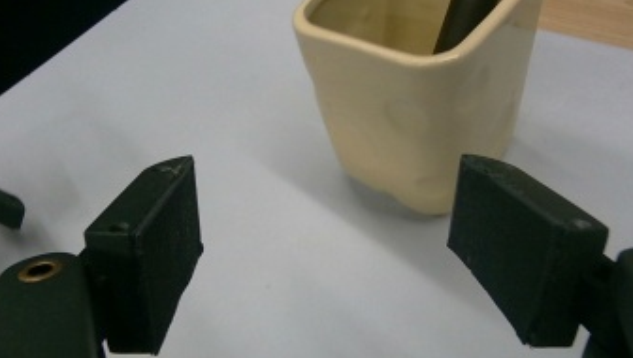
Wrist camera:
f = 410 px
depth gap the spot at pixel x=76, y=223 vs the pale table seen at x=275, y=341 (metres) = 0.08
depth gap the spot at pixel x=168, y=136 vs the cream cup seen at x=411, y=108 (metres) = 0.16
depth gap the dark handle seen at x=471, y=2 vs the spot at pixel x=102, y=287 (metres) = 0.11
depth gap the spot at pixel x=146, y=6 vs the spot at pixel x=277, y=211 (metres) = 0.21
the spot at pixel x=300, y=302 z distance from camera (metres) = 0.22
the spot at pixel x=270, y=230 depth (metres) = 0.25
